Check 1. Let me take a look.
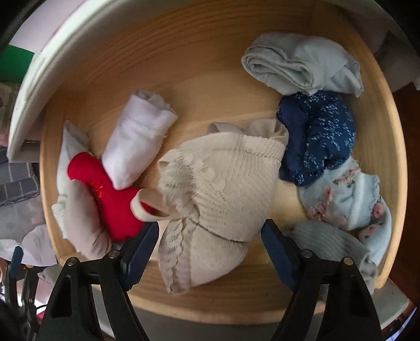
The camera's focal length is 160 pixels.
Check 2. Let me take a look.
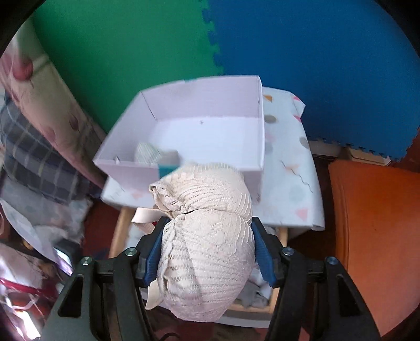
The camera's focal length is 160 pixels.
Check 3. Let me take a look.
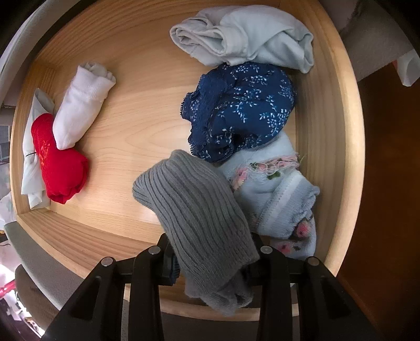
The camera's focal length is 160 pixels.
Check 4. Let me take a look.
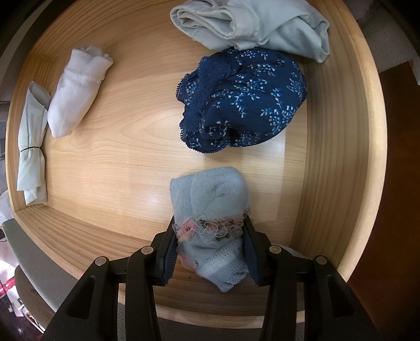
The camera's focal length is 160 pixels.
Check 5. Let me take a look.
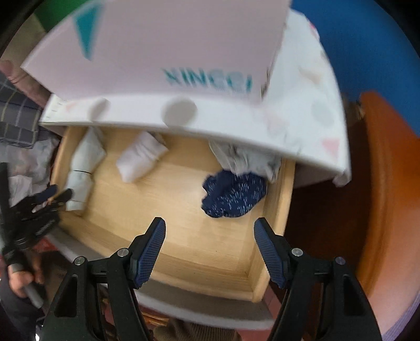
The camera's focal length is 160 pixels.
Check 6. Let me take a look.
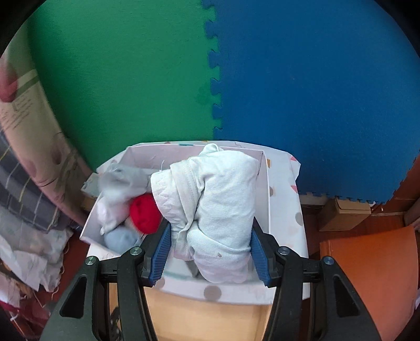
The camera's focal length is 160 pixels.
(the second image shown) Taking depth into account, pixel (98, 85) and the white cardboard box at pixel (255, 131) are 0.671 m apart.
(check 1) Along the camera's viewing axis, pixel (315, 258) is 0.062 m out.
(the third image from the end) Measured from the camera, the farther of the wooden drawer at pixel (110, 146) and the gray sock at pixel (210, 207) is the wooden drawer.
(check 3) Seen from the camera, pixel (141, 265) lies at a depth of 0.070 m.
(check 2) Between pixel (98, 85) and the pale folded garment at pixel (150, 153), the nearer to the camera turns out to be the pale folded garment at pixel (150, 153).
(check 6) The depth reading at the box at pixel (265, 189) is 0.249 m.
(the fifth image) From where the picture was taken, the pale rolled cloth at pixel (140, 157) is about 0.236 m away.
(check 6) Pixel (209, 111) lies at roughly 0.415 m from the camera.
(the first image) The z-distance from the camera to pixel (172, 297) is 0.118 m.
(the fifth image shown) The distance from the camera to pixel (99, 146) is 0.267 m.
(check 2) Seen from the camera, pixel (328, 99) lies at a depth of 0.384 m.
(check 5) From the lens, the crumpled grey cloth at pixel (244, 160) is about 0.222 m away.
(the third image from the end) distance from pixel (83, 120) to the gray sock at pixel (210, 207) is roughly 0.167 m
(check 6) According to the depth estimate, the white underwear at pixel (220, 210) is 0.093 m from the camera.
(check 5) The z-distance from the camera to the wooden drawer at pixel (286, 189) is 0.186 m.
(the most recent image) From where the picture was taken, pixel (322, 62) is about 0.229 m away.
